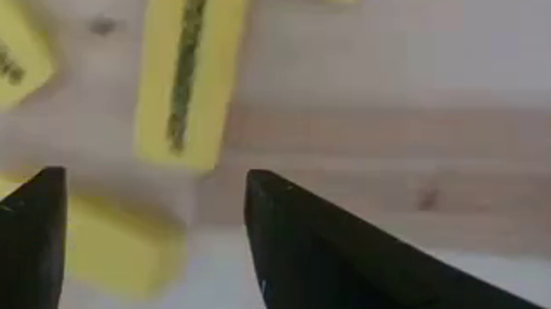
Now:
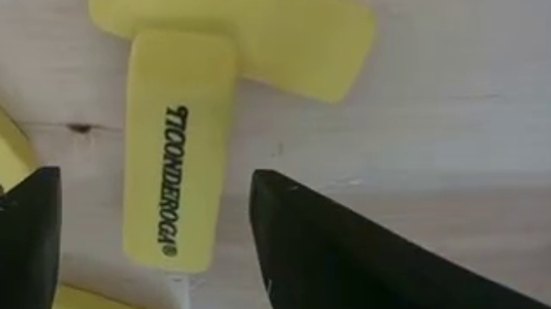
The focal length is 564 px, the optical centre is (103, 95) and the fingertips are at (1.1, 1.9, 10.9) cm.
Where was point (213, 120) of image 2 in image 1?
[229, 19]
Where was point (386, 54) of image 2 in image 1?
out of view
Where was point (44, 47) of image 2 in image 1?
out of view
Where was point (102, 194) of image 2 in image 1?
[117, 96]
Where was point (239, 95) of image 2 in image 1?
out of view
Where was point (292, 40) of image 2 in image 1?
out of view
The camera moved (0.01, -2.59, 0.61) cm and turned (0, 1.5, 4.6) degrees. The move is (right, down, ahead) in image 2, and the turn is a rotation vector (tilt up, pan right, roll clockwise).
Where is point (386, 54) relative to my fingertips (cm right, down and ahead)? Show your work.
Match in image 1: out of view, so can't triangulate
Estimated depth ≈ 12.4 cm
Right of the camera = (x - centre x) · depth / focal length = (386 - 103) · 12.4 / 564 = 6.2 cm
Down from the camera = (y - centre y) · depth / focal length = (54 - 95) · 12.4 / 564 = -0.9 cm
Offset = (right, down, depth) - fingertips = (6.2, -0.9, 12.4) - (1.1, 1.9, 10.9) = (5.1, -2.8, 1.5) cm
Between the fingers? no
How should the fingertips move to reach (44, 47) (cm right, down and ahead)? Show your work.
Match in image 1: out of view, so can't triangulate
Estimated depth ≈ 13.6 cm
Right of the camera = (x - centre x) · depth / focal length = (44 - 103) · 13.6 / 564 = -1.4 cm
Down from the camera = (y - centre y) · depth / focal length = (47 - 95) · 13.6 / 564 = -1.2 cm
Offset = (right, down, depth) - fingertips = (-1.4, -1.2, 13.6) - (1.1, 1.9, 10.9) = (-2.5, -3.1, 2.7) cm
Between the fingers? no
